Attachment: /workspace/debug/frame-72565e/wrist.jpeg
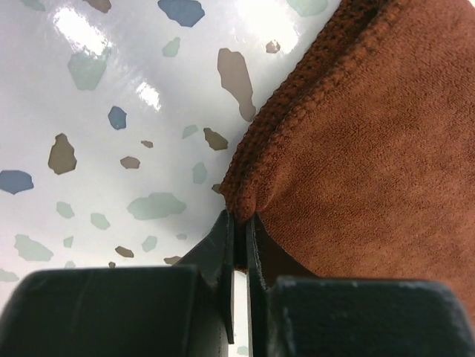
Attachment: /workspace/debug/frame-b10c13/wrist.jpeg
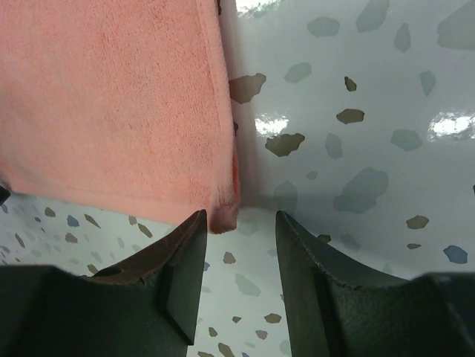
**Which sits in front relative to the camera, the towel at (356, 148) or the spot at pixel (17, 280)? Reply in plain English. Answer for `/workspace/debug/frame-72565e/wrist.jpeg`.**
Weighing the towel at (356, 148) against the spot at pixel (17, 280) for camera distance, the nearer is the towel at (356, 148).

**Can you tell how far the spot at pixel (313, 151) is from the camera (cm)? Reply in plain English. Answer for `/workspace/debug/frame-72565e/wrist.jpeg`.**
The camera is separated from the spot at pixel (313, 151) by 12.7 centimetres.

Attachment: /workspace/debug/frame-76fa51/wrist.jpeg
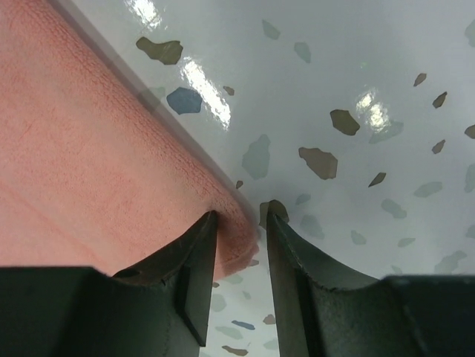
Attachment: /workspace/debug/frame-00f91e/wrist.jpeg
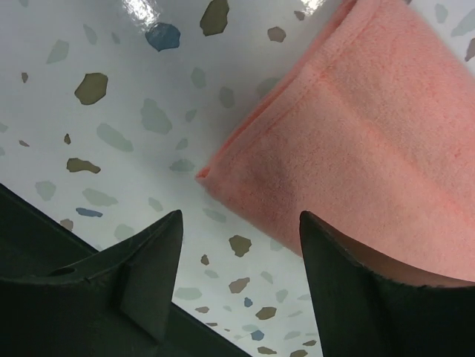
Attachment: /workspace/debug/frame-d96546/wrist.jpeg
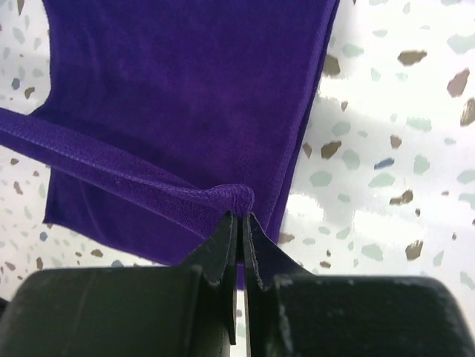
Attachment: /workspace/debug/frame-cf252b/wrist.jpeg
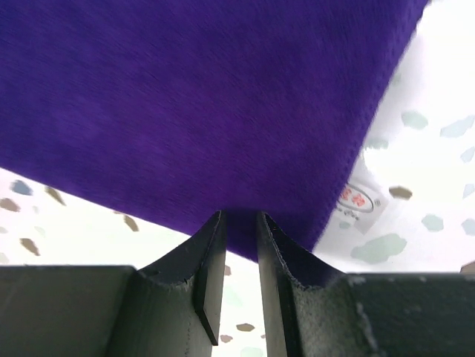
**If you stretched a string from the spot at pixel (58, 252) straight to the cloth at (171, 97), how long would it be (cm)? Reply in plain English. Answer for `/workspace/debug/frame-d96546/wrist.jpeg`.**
The 3D distance between the spot at pixel (58, 252) and the cloth at (171, 97) comes to 27.1 centimetres.

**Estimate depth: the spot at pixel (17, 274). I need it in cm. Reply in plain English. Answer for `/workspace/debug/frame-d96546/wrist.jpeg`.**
The spot at pixel (17, 274) has a depth from the camera of 42.4 centimetres.

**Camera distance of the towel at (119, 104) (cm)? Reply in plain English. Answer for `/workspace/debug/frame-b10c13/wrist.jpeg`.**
The z-distance from the camera to the towel at (119, 104) is 16.0 centimetres.

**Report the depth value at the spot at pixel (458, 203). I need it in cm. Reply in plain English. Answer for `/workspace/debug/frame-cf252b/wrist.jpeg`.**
Seen from the camera, the spot at pixel (458, 203) lies at a depth of 13.4 centimetres.

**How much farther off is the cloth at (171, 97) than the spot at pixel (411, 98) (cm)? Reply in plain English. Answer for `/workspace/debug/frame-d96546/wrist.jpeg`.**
The extra depth of the cloth at (171, 97) over the spot at pixel (411, 98) is 5.2 centimetres.

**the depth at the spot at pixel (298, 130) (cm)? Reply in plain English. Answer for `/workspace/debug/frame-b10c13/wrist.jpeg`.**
The distance from the camera to the spot at pixel (298, 130) is 12.9 centimetres.

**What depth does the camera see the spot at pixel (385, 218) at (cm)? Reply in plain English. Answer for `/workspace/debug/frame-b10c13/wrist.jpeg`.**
The scene depth at the spot at pixel (385, 218) is 12.9 centimetres.

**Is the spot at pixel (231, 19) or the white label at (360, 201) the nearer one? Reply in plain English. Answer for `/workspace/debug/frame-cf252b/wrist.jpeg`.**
Between the spot at pixel (231, 19) and the white label at (360, 201), the lens is nearest to the spot at pixel (231, 19).

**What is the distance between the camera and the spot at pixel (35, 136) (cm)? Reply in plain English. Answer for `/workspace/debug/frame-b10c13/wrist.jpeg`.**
Along the camera's viewing axis, the spot at pixel (35, 136) is 20.8 centimetres out.

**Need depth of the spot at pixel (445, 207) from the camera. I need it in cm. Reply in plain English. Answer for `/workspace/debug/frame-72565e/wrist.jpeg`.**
The estimated depth of the spot at pixel (445, 207) from the camera is 14.9 centimetres.

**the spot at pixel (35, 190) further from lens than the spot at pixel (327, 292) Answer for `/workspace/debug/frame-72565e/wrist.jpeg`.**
yep

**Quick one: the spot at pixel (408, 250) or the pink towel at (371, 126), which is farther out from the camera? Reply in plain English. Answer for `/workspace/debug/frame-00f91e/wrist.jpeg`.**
Of the pink towel at (371, 126) and the spot at pixel (408, 250), the one with the larger depth is the spot at pixel (408, 250).

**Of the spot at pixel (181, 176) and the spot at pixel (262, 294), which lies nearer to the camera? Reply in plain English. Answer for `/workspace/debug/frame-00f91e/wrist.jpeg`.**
Between the spot at pixel (181, 176) and the spot at pixel (262, 294), the lens is nearest to the spot at pixel (181, 176).

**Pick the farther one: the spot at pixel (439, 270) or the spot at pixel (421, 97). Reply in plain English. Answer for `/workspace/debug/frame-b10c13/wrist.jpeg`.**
Between the spot at pixel (439, 270) and the spot at pixel (421, 97), the greater distance from the camera belongs to the spot at pixel (439, 270).

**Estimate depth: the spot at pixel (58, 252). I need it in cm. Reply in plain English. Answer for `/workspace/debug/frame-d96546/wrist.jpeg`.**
The spot at pixel (58, 252) is at a depth of 38.8 centimetres.

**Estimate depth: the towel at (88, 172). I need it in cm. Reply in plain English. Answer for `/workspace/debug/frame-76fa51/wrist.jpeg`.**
In camera coordinates, the towel at (88, 172) has a depth of 14.4 centimetres.

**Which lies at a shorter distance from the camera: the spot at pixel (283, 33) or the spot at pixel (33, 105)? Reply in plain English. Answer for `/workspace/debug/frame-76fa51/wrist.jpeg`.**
Checking the spot at pixel (283, 33) against the spot at pixel (33, 105), the one with less depth is the spot at pixel (283, 33).

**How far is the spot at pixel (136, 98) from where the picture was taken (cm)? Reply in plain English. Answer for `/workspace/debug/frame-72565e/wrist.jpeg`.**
The spot at pixel (136, 98) sits 11.8 centimetres from the camera.

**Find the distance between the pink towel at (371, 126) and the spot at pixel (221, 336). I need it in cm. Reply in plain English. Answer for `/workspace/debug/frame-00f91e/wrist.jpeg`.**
Taking depth into account, the pink towel at (371, 126) and the spot at pixel (221, 336) are 21.3 centimetres apart.

